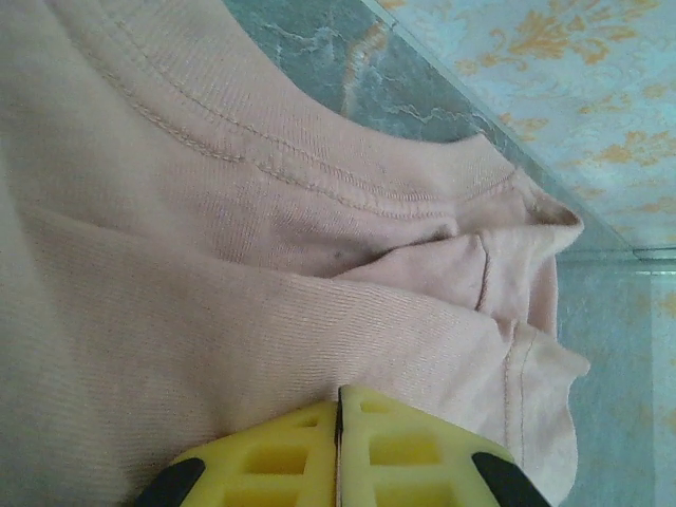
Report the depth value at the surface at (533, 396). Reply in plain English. Close to 7.4in.
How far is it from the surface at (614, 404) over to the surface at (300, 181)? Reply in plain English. ~14.1in
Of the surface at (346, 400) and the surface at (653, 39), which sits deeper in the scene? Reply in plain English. The surface at (653, 39) is more distant.
